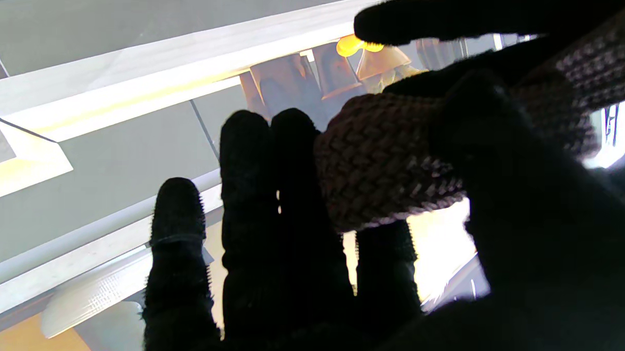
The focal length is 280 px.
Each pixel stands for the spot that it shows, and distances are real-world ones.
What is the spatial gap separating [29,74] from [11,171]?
0.095 meters

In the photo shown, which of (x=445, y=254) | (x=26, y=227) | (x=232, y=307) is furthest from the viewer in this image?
(x=445, y=254)

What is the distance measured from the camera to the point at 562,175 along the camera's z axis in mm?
50

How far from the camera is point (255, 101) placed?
36.7 cm

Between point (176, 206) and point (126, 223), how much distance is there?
0.787 ft

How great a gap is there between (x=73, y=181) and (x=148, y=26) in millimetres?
184

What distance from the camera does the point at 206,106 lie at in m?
0.341

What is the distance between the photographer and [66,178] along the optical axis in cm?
28.5

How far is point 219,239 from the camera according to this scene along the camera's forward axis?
354 mm

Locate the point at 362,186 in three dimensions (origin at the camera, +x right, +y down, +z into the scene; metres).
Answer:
(0.015, 0.003, 0.087)

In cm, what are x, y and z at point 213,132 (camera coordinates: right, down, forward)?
(-12.1, -5.2, 34.7)

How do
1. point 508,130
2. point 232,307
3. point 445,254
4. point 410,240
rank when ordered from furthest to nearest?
1. point 445,254
2. point 410,240
3. point 232,307
4. point 508,130

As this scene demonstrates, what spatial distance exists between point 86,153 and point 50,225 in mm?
80

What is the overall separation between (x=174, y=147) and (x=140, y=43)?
0.385 feet

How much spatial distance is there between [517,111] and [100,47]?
372 mm

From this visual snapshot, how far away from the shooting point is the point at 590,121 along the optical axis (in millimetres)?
92

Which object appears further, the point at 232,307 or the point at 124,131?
the point at 124,131

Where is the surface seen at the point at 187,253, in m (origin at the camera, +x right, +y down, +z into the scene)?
(-0.052, 0.033, 0.118)

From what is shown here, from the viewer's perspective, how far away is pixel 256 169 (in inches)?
3.93

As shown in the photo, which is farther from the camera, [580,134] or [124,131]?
[124,131]

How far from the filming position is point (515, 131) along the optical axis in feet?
0.204

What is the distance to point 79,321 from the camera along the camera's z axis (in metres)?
0.295

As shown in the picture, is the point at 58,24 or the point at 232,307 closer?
the point at 232,307
